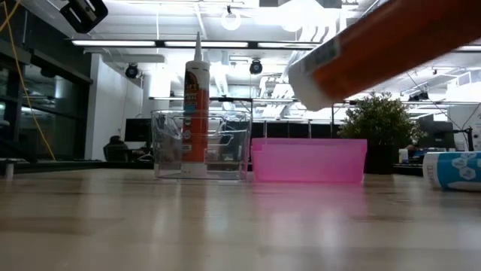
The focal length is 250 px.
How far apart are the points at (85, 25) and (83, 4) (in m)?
0.026
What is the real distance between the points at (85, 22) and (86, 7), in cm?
2.1
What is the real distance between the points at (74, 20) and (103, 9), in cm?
5.1
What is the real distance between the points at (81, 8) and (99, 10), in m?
0.027
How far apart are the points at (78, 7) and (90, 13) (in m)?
0.015
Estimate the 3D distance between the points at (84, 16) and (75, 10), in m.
0.013
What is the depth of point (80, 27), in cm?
32.7
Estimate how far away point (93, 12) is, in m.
0.343
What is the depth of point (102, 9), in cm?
35.5
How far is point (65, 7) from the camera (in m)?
0.309
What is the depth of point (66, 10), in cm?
30.9
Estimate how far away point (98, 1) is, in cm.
35.2
